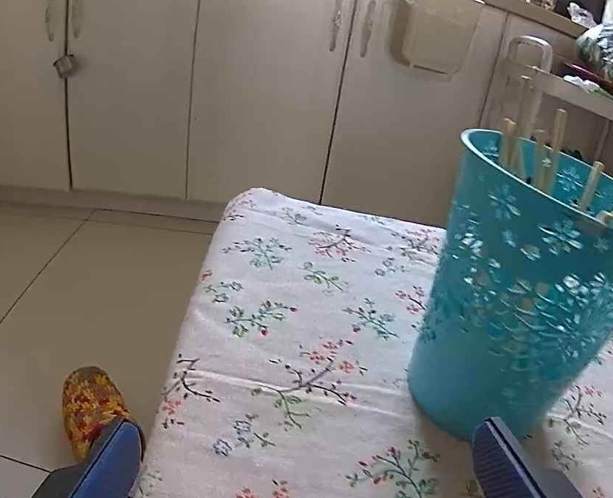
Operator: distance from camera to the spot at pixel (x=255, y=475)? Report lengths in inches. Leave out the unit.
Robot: 8.0
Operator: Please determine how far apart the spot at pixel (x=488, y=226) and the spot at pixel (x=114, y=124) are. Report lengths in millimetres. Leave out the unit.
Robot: 1156
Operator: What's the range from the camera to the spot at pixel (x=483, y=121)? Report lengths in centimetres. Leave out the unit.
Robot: 108.3
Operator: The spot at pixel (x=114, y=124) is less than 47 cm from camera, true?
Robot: No.
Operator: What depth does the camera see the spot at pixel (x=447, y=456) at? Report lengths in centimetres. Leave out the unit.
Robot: 23.2
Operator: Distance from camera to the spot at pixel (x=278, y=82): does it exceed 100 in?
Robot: No.
